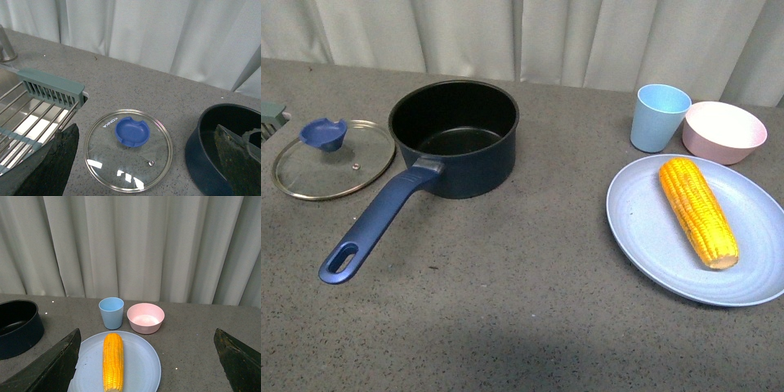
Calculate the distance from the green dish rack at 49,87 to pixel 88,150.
0.227 m
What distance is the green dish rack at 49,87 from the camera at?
It's about 0.429 m away.
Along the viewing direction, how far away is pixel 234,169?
Looks like 0.082 m.
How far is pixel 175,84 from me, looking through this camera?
Estimated at 0.475 m.
